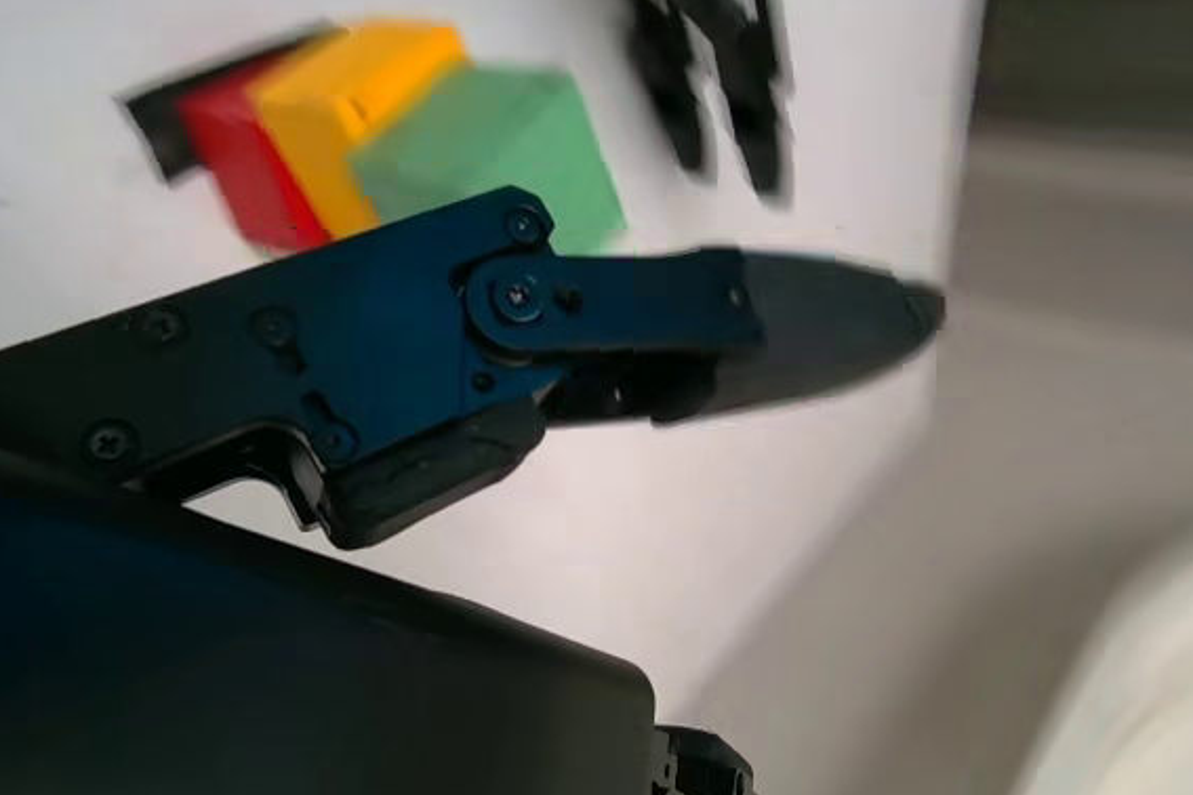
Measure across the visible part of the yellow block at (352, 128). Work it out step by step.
True span ≈ 6.4 cm
Edges: (289, 168), (466, 59)
Span in pixels = √((466 - 289)² + (168 - 59)²) = 208 px
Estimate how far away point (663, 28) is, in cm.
36.2
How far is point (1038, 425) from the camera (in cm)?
104.9
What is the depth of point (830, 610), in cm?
84.8
